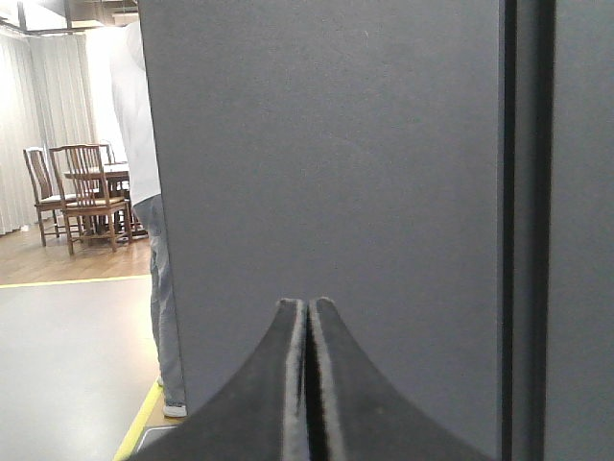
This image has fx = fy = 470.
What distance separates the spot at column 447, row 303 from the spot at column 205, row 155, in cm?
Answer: 31.8 centimeters
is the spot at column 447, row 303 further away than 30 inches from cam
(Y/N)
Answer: N
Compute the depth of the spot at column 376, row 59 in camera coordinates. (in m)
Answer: 0.486 meters
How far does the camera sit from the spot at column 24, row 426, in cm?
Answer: 186.0 centimeters
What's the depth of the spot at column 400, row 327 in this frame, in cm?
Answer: 55.4 centimeters
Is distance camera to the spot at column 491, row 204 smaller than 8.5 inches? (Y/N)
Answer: N
